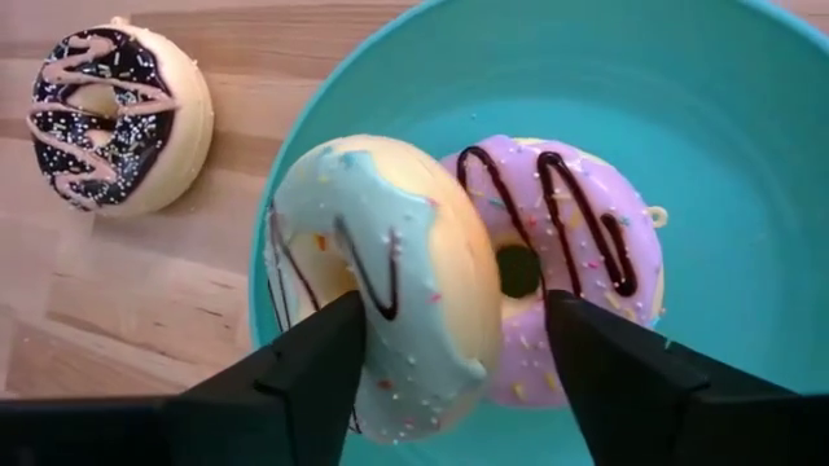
**Question:** Hey, in this wrist-cam shot, is the pink-iced donut at <584, 233> down or up from the teal plate at <726, 154>?
**Answer:** Down.

**Question:** Which horizontal direction does the teal plate at <726, 154> take toward the mint-iced donut at <387, 259> in this image, right or left?
**Answer:** Left.

**Question:** When the teal plate at <726, 154> is moved to the pink-iced donut at <584, 233>, does it go right or left in the photo?
**Answer:** Left.

**Question:** Which vertical direction in the image takes the gripper away from the mint-iced donut at <387, 259>, down or up?
**Answer:** Down.

